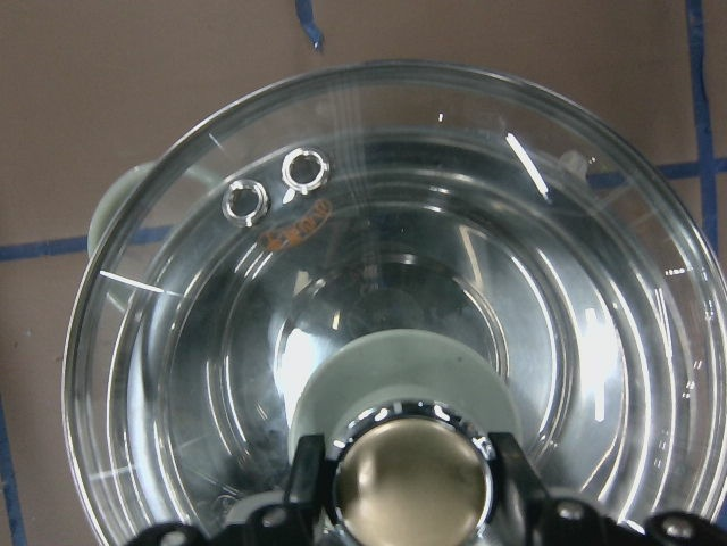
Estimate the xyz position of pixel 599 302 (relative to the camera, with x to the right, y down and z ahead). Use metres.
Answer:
(0.102, 0.015, 0.235)

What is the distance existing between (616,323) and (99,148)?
31.8cm

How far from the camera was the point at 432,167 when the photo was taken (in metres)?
0.233

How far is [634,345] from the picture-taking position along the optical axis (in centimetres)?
22.1

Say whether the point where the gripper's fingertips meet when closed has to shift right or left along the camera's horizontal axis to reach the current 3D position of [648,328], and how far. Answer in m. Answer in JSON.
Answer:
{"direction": "right", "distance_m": 0.103}

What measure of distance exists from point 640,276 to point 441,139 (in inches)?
3.89

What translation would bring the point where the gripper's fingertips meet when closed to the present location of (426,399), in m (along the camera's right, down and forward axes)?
(0.005, -0.024, -0.013)

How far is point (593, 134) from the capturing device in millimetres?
203

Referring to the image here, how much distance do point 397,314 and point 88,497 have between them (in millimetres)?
160

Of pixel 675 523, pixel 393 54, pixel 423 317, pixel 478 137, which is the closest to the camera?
pixel 675 523

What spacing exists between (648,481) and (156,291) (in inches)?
8.49

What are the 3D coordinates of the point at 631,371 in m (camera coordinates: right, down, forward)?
(0.112, 0.044, 0.225)

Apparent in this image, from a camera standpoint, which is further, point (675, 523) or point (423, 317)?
point (423, 317)

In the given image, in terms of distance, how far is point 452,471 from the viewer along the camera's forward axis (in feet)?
0.447

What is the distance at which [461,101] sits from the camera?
0.212 m

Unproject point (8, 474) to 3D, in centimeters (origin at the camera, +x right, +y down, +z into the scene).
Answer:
(-24.6, 14.0, 35.4)

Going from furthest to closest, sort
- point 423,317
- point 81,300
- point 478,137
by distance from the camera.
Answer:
point 423,317 > point 478,137 > point 81,300

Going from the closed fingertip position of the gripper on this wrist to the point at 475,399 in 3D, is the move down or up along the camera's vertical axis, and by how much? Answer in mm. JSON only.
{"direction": "up", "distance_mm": 20}

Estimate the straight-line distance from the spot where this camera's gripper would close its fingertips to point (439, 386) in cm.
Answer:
2.6

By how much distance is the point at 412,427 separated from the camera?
0.139 meters

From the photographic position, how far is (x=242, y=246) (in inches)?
9.24

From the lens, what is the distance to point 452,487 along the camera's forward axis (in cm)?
13.6

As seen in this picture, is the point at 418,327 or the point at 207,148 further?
the point at 418,327

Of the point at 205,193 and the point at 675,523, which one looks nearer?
the point at 675,523

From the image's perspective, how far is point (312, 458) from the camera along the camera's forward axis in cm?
14.0

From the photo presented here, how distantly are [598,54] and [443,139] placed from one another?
0.172 m

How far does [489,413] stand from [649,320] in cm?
9.5
